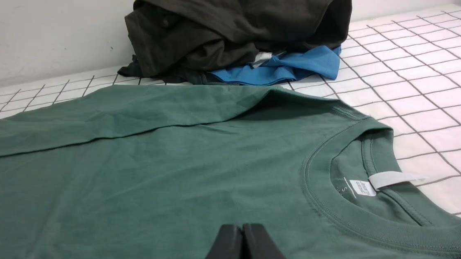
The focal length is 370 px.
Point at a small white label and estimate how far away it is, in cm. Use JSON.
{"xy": [362, 186], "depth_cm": 34.3}
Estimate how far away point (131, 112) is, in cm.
51.5
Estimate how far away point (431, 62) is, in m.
0.55
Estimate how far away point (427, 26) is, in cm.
67.1
